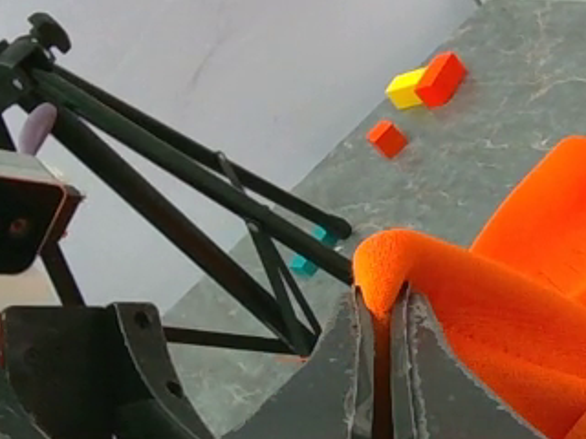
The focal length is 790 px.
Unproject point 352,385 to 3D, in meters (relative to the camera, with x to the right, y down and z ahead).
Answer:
(0.008, 0.020, 0.097)

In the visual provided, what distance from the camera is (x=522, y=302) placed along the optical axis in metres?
0.16

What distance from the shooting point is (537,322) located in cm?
16.0

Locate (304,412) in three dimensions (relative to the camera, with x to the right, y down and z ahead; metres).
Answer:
(0.002, 0.022, 0.089)

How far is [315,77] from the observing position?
0.92 m

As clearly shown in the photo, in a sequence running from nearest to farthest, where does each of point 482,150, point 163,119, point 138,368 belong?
1. point 138,368
2. point 482,150
3. point 163,119

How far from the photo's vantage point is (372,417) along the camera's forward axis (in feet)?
0.30

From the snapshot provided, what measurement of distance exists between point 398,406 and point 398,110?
741 millimetres

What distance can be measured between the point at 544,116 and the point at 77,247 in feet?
1.78

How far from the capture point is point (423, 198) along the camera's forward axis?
0.65 m

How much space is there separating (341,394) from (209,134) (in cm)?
83.1

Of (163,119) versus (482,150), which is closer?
(482,150)

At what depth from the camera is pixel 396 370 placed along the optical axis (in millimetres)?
103

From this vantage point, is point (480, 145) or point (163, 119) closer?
point (480, 145)

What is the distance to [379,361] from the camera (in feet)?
0.36

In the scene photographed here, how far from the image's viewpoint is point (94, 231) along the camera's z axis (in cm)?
91.0

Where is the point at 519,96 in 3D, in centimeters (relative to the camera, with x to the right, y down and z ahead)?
(19.4, -10.5, 65.6)

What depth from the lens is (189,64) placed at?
886 millimetres

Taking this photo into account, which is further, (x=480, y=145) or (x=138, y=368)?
(x=480, y=145)

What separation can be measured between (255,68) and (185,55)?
7.7 centimetres

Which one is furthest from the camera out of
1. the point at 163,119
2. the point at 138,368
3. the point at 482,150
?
the point at 163,119

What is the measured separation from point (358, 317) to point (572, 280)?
1.108 ft

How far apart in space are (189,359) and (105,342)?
18.01 inches
